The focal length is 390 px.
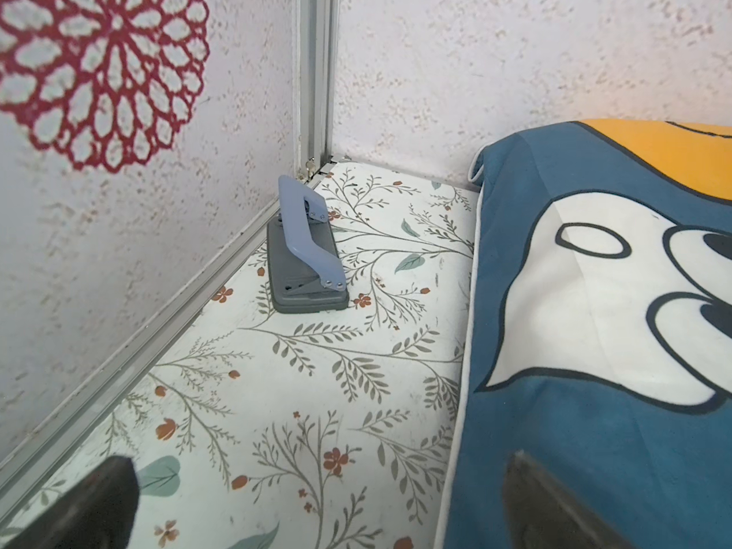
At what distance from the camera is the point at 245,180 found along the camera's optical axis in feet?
1.308

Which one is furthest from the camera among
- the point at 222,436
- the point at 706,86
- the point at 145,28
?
the point at 706,86

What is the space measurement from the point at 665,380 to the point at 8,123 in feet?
1.083

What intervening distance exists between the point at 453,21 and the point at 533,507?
1.360 ft

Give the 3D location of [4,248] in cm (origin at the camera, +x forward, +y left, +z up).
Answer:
(20.3, 20.6, 1.4)

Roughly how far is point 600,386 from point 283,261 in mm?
219

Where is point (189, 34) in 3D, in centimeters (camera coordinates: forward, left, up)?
(27.5, 13.5, 17.1)

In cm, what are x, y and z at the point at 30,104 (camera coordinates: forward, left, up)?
(19.2, 18.3, 8.7)

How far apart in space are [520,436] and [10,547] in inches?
6.47

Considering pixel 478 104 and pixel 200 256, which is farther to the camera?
pixel 478 104

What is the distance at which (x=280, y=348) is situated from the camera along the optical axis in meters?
0.263

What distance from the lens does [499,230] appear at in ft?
0.997

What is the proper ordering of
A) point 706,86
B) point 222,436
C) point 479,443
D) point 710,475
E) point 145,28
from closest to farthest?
point 710,475, point 479,443, point 222,436, point 145,28, point 706,86

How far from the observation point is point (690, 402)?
16.3cm

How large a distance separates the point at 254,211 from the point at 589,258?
33.2 cm

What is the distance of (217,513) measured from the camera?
192mm

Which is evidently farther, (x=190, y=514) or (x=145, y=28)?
(x=145, y=28)

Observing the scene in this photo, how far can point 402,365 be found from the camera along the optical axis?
26.3 cm

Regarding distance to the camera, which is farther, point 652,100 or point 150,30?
point 652,100

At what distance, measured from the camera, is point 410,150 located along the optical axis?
473 mm

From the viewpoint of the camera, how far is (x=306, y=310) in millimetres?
286

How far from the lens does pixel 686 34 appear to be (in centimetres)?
34.0

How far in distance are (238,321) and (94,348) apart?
0.118 metres
